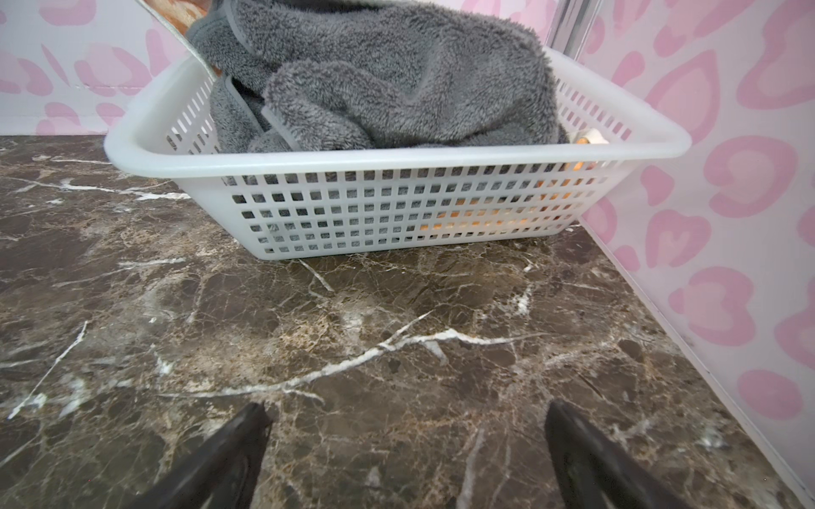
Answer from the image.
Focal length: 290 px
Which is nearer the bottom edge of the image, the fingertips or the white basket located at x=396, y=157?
The fingertips are closer to the bottom edge than the white basket located at x=396, y=157.
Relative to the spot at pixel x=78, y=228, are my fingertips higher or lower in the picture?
The fingertips are lower in the picture.
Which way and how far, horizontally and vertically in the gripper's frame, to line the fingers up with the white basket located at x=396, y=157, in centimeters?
It's 0.2 centimeters to the left and 6.4 centimeters up.
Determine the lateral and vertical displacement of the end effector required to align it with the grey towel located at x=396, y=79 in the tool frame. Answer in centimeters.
Aligning the claw with the grey towel located at x=396, y=79 in gripper coordinates takes 0.3 centimeters to the left and 9.8 centimeters up.
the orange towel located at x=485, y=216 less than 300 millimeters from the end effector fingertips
yes
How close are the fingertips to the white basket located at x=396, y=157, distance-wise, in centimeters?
11.1 centimeters away.
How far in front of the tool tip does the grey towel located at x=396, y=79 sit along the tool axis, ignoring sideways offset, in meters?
Approx. 0.132 meters.
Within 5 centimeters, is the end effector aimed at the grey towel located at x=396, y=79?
no
